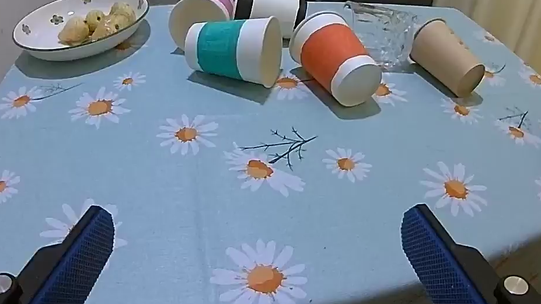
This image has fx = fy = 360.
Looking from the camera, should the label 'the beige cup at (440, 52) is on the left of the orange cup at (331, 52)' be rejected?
yes

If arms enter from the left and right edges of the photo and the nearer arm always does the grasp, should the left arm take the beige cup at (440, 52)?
no

